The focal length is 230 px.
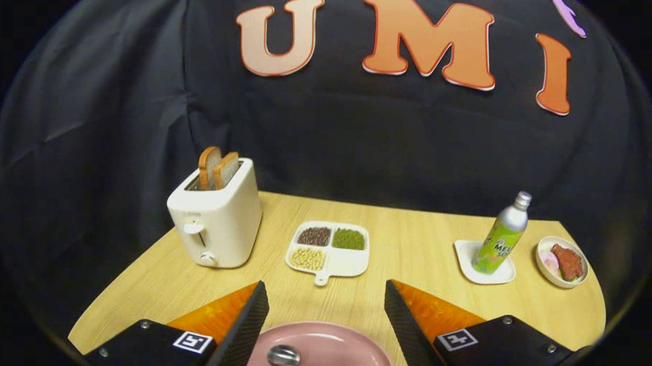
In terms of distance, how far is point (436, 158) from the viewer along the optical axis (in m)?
0.601

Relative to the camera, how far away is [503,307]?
10.45 inches

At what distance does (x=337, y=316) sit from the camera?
309mm

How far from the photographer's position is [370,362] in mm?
212

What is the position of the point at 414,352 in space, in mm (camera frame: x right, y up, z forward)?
(40, -87, 71)

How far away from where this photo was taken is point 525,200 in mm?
283

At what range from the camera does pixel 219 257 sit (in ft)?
1.228

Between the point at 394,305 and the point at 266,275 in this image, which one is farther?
the point at 266,275

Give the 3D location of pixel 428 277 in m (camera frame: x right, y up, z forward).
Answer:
(0.194, -0.203, 0.380)

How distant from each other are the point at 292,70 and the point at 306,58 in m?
0.059

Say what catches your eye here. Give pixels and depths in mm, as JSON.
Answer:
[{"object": "small white tray", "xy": [488, 278], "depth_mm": 338}, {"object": "white toaster", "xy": [218, 220], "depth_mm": 340}, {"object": "bottle", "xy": [502, 235], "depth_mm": 312}]

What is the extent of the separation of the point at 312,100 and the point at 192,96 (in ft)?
1.432

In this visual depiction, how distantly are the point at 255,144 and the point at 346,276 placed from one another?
595 millimetres

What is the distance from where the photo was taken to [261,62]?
2.014ft

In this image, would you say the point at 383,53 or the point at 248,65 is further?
the point at 248,65

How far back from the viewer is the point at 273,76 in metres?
0.630

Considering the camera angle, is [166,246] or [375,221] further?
[375,221]

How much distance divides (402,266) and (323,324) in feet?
0.715
